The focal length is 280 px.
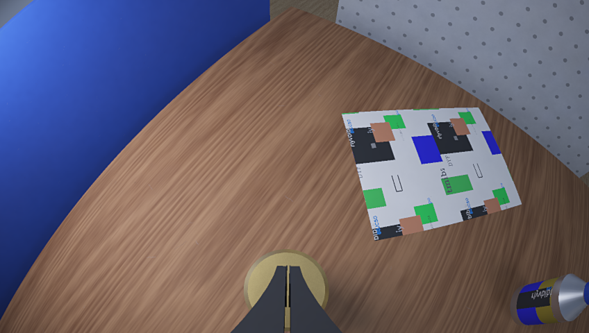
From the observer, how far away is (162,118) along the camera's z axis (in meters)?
0.437

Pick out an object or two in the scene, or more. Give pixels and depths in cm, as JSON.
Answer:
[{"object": "bottle", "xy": [550, 300], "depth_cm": 23.1}, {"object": "can", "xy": [267, 269], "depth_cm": 23.3}]

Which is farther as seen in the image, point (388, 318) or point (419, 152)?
point (419, 152)

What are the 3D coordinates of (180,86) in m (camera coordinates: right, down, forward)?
(-0.242, -0.170, 0.553)

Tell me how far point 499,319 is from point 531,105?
0.705 meters

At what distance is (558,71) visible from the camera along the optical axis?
1.718ft

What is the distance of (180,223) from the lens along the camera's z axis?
0.358m

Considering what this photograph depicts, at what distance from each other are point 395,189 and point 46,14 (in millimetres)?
543

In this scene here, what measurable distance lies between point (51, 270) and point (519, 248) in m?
0.743

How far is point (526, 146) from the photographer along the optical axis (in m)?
0.445

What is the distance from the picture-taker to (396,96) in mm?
478

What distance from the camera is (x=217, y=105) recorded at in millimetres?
452

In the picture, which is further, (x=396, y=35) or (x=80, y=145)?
(x=396, y=35)

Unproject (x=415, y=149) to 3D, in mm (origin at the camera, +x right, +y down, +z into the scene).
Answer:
(194, -27, 426)

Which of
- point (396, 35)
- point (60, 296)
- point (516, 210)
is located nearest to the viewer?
point (60, 296)

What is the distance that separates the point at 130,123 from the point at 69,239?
249mm

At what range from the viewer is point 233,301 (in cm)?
31.5

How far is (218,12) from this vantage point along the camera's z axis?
1.698 feet
